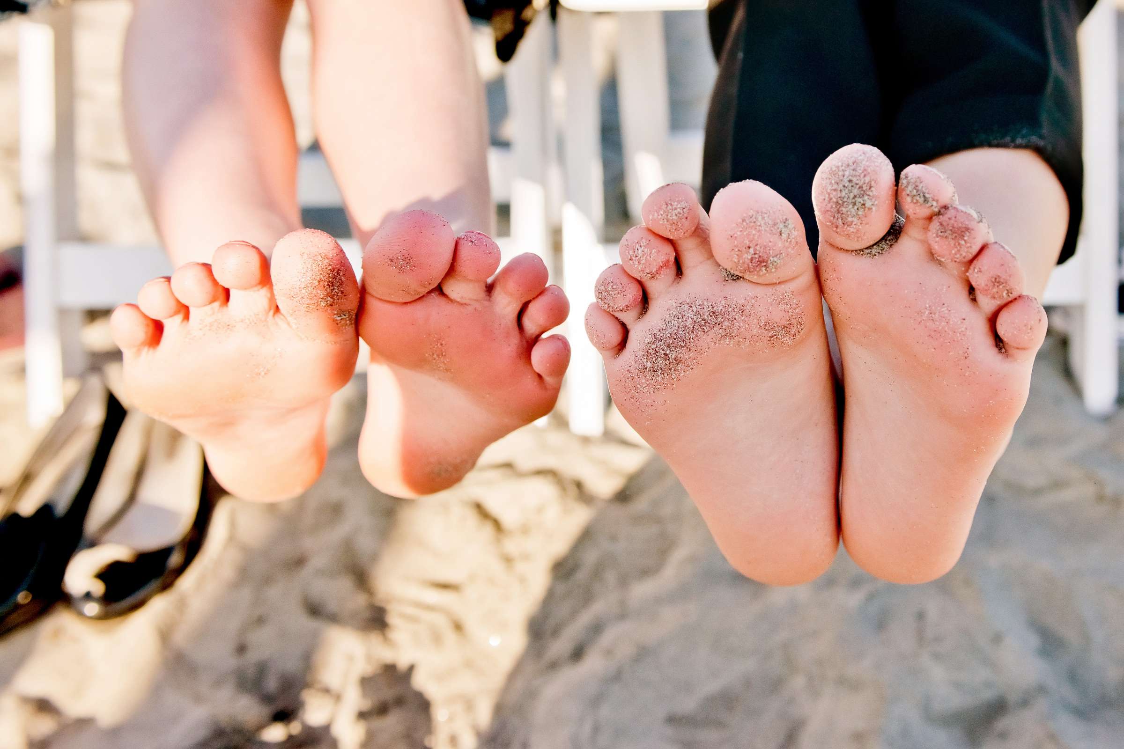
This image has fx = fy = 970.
<question>Can you estimate how wide the black sandal seen at column 139, row 520 actually is? Tell me briefly.</question>
<answer>Just about 7.2 cm.</answer>
